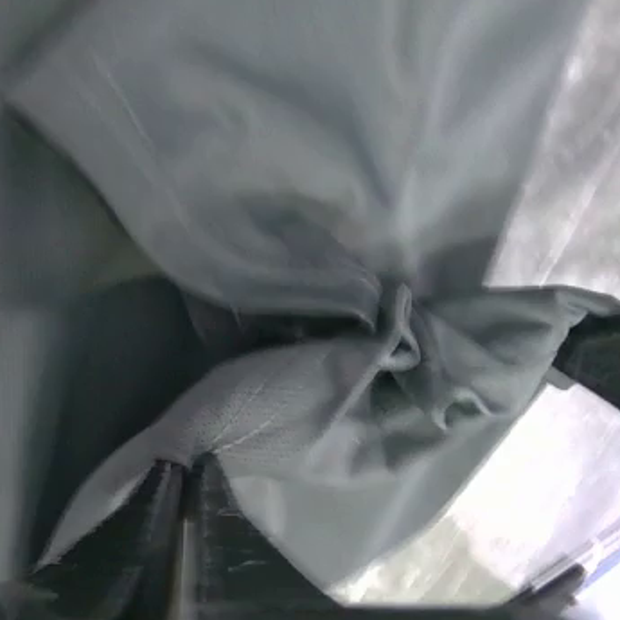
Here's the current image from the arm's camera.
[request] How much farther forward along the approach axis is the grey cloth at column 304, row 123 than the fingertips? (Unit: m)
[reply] 0.104 m in the pointing direction.
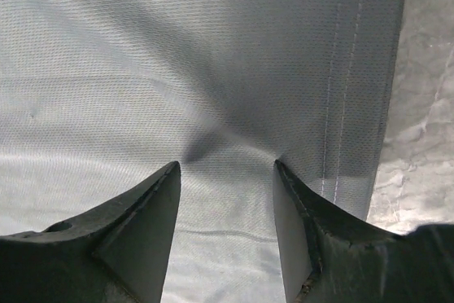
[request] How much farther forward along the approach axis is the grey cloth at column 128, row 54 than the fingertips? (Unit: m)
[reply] 0.023 m in the pointing direction.
